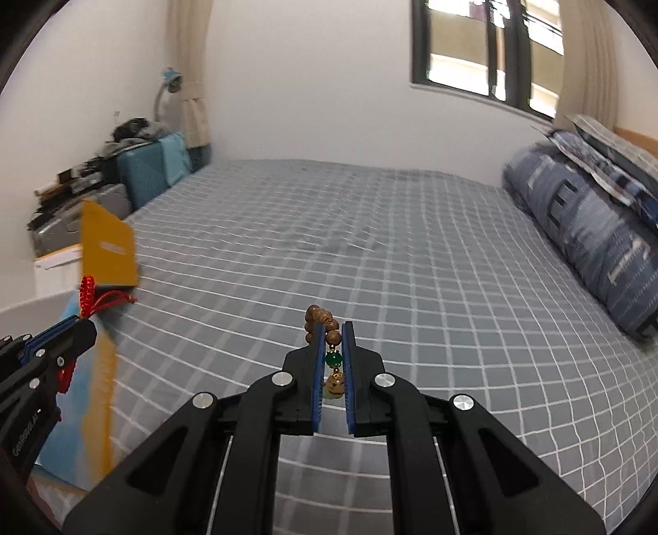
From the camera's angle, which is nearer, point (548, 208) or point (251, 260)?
point (251, 260)

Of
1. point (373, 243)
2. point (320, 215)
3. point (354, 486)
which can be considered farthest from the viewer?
point (320, 215)

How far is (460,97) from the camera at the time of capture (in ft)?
2.505

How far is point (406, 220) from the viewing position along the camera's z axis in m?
0.692

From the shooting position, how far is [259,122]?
98.6cm

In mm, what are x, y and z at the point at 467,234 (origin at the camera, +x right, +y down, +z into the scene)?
(370, -95, 643)

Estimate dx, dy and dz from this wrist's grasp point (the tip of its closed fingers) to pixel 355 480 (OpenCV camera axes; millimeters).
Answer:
(16, 155, 41)

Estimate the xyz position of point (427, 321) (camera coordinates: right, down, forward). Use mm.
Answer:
(140, 80, 365)

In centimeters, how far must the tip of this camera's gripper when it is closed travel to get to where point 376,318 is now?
24.9

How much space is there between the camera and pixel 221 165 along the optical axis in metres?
1.026

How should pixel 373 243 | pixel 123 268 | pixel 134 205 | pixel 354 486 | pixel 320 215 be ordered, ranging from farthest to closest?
pixel 134 205 > pixel 320 215 > pixel 373 243 > pixel 123 268 > pixel 354 486

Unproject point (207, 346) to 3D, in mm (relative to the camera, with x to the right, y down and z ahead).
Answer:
(-173, 104, 296)

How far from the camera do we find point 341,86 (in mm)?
849

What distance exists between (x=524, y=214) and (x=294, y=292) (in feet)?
2.899

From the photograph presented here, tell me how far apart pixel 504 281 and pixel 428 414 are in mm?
525

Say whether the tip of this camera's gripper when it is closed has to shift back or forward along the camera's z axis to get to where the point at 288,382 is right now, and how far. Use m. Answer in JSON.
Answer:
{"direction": "back", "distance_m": 0.059}

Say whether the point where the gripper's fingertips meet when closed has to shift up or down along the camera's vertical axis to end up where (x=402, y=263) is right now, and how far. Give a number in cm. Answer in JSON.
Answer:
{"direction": "up", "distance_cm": 4.7}

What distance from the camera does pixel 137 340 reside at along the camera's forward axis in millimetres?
280

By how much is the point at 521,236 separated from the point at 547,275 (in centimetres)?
20.6

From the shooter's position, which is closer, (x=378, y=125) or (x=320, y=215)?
(x=320, y=215)

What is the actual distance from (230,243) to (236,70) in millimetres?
942

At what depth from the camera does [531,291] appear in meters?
0.430

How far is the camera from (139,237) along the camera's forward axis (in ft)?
1.843

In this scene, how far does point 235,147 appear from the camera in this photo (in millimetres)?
1067

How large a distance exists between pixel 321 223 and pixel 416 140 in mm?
606

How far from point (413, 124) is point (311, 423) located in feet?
3.545

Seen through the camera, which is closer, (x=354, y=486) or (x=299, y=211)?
(x=354, y=486)
